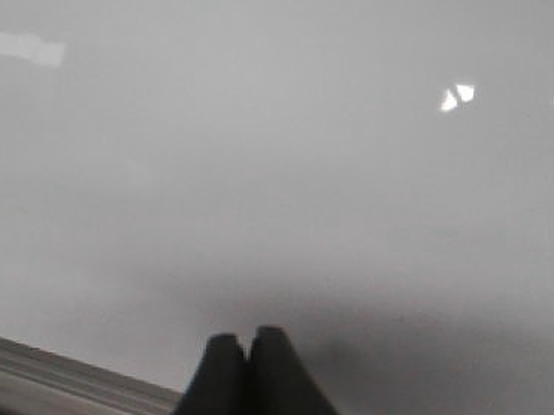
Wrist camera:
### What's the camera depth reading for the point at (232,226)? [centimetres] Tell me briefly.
17 centimetres, roughly.

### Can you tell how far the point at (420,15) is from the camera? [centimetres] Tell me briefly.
Somewhere near 15 centimetres.

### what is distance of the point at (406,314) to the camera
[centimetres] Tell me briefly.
Maybe 17 centimetres.

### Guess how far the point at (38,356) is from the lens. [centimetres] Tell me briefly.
19 centimetres from the camera.

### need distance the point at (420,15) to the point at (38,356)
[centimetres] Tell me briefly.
Around 12 centimetres.

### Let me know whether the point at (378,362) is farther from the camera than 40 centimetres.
no

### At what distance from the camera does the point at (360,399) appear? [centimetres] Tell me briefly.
It's about 17 centimetres away.

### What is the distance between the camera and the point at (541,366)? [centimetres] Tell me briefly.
About 16 centimetres from the camera.

